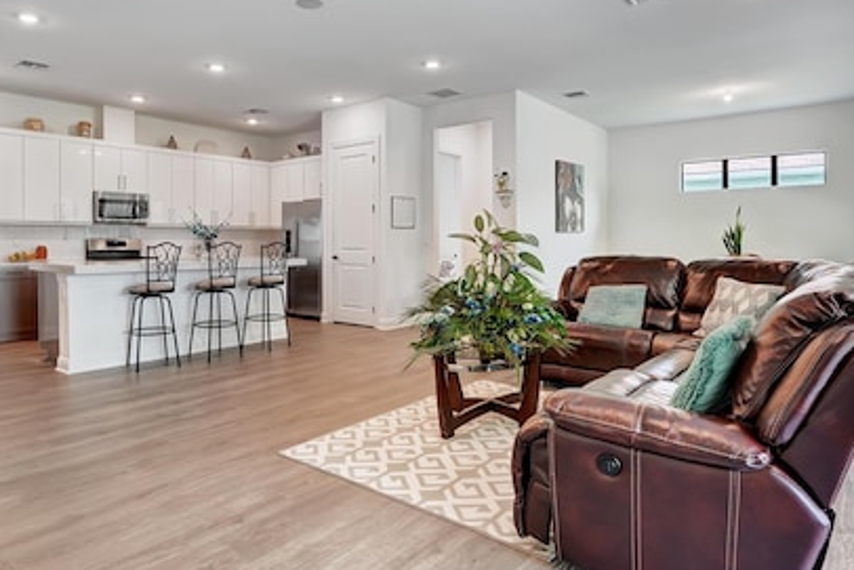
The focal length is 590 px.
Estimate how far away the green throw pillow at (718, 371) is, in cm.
182.9
